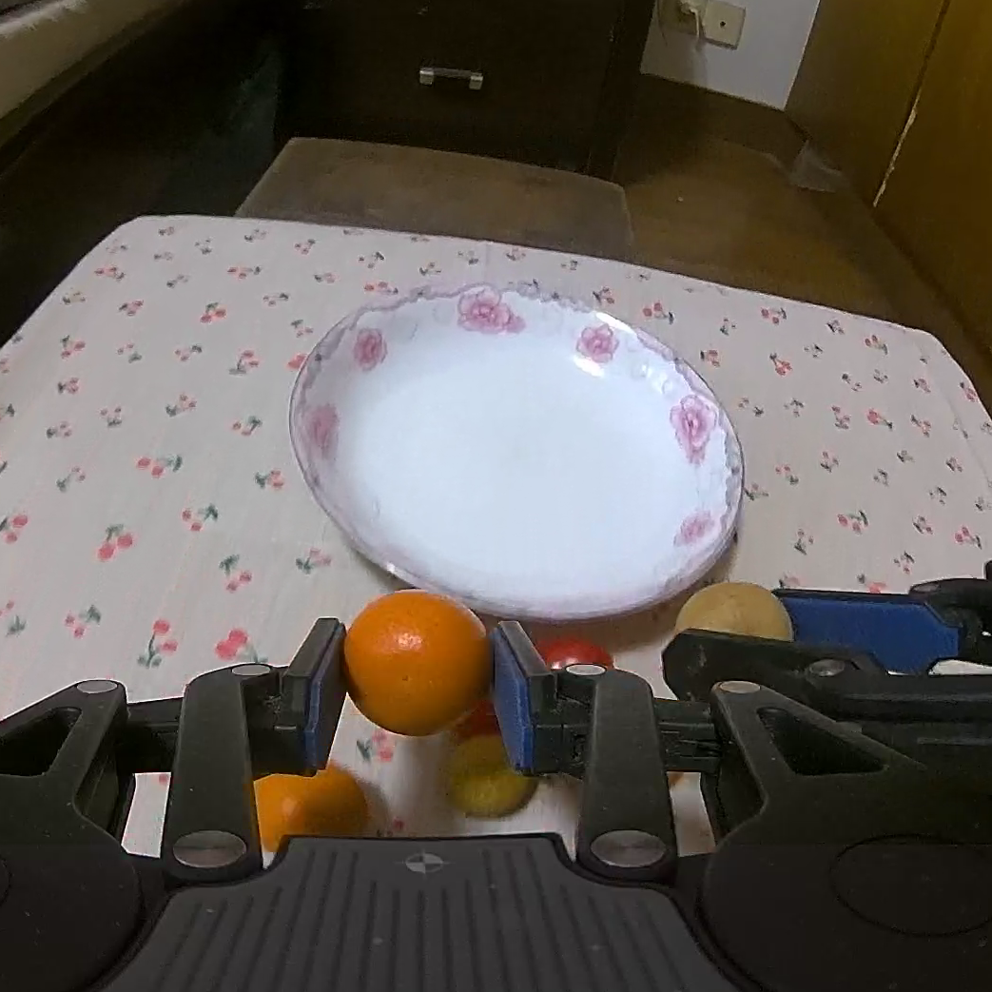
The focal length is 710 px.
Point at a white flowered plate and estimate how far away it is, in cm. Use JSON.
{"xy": [517, 453], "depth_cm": 30.3}
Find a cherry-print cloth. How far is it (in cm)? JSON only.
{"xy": [110, 508], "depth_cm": 26.6}
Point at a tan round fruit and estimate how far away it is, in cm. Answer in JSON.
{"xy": [723, 607], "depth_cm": 15.8}
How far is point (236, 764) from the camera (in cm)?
7.9
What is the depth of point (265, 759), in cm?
10.4
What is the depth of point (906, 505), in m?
0.309
